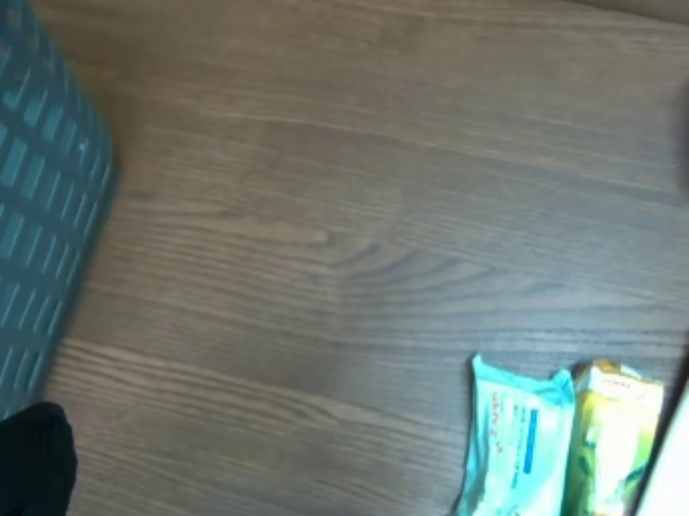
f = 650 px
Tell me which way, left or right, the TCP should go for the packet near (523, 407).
My answer: right.
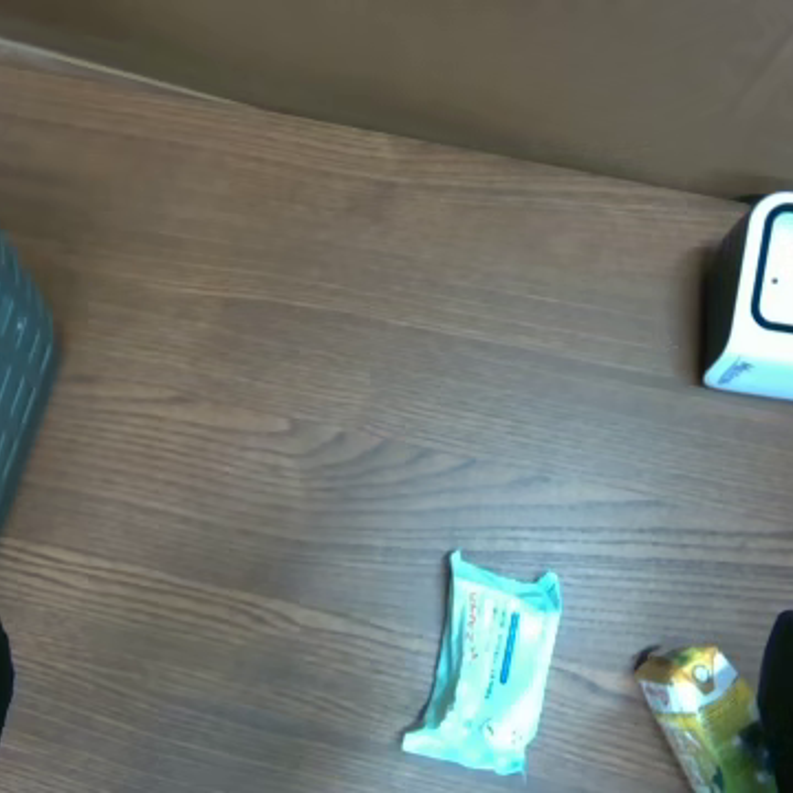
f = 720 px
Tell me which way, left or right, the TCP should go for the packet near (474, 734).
My answer: right.
